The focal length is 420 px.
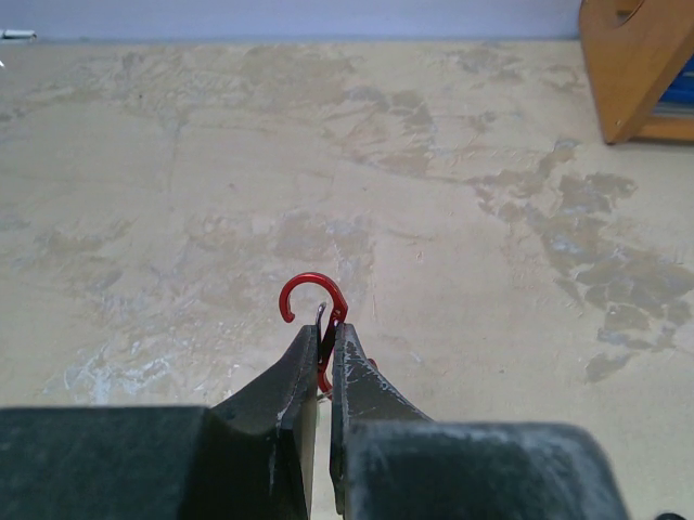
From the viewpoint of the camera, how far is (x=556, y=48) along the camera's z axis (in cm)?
41.4

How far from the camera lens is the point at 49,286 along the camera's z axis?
300mm

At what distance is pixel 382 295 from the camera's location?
11.42 inches

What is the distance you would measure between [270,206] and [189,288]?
0.285 feet

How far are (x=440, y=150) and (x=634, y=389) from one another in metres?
0.221

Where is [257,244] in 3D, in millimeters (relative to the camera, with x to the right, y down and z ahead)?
(-70, -14, 312)

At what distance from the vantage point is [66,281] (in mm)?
302

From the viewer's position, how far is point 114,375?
0.879ft

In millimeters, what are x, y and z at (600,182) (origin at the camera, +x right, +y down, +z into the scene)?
(197, -64, 332)

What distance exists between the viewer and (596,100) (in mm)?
369

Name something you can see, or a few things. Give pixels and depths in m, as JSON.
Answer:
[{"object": "red clip", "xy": [316, 298], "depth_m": 0.290}]

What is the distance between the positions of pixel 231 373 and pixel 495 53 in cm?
38.0

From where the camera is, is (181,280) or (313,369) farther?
(181,280)

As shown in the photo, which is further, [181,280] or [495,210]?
[495,210]

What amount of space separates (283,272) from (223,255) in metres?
0.047

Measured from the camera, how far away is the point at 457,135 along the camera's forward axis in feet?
1.180

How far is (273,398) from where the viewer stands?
83mm

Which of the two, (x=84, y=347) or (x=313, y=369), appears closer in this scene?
(x=313, y=369)
